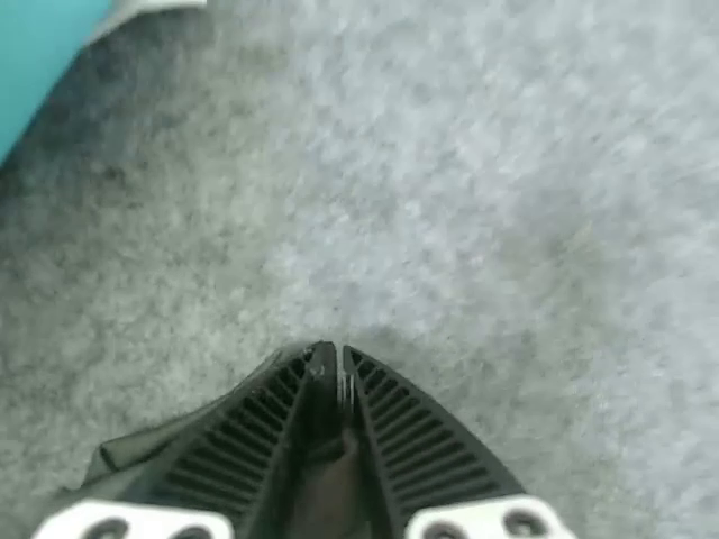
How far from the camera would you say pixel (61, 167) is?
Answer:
12.2 cm
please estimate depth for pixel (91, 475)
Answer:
12.2 cm
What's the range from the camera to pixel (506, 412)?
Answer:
14.8 cm
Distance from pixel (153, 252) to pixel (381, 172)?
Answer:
6.3 cm
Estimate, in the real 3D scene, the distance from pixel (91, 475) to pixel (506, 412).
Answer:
11.0 cm
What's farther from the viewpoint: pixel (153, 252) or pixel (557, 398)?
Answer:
pixel (557, 398)
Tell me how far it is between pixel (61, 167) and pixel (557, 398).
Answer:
14.7 cm
